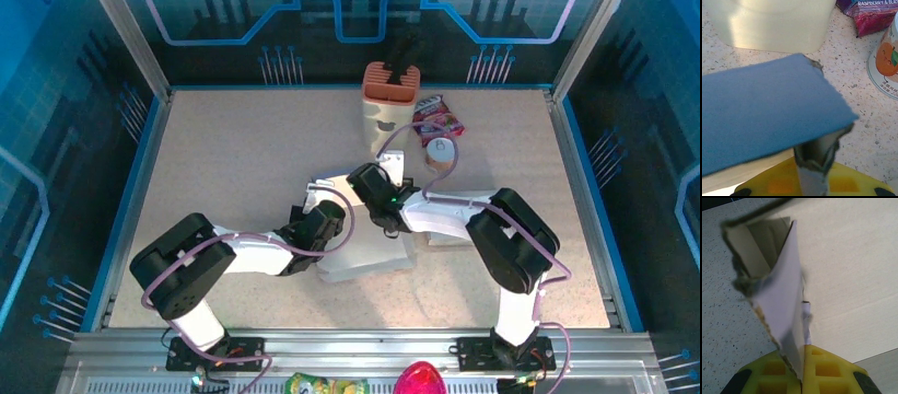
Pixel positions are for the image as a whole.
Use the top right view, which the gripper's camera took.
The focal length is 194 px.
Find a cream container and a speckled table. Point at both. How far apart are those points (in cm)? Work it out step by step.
Cream container: at (769, 11), depth ~ 15.9 cm
Speckled table: at (887, 139), depth ~ 18.0 cm
Difference in the image plane ~ 15.4 cm
Depth difference = 18.0 - 15.9 = 2.1 cm
Straight-line distance = sqrt(difference in the image plane**2 + depth difference**2) = sqrt(15.4**2 + 2.1**2) = 15.5 cm
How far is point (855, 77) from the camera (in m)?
0.208
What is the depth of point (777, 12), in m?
0.160
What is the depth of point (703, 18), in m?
0.218
